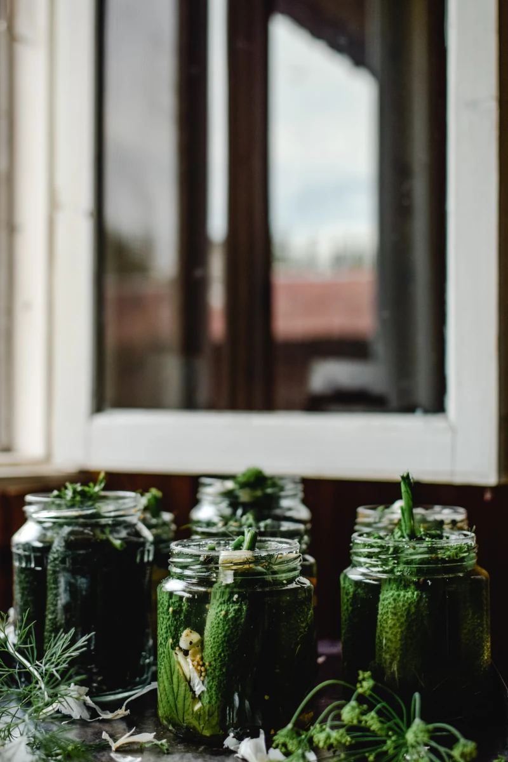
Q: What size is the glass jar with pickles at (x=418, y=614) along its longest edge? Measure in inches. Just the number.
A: 5.3
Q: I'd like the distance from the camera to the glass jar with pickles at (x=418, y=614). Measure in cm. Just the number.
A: 71.3
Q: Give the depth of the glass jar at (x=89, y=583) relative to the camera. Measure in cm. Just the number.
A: 77.6
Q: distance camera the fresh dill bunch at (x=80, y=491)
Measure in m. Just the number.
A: 0.814
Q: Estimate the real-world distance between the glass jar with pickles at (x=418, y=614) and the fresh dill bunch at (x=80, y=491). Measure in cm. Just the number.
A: 24.0
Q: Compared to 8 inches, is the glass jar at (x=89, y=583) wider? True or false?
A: false
